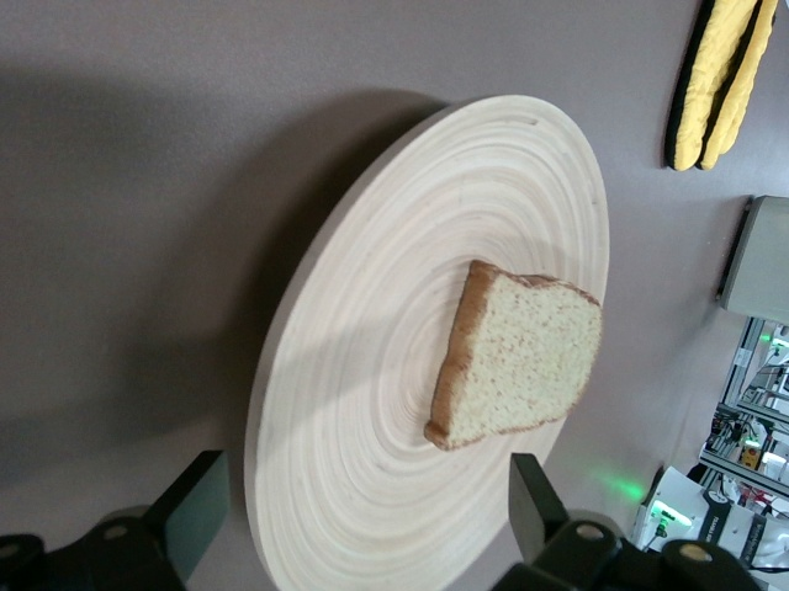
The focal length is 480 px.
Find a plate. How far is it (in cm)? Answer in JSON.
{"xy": [358, 505], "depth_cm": 26.3}
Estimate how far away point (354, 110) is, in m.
0.214
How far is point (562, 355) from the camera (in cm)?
34.4
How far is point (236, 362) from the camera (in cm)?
20.7
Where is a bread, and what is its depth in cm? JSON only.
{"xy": [524, 339], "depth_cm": 31.3}
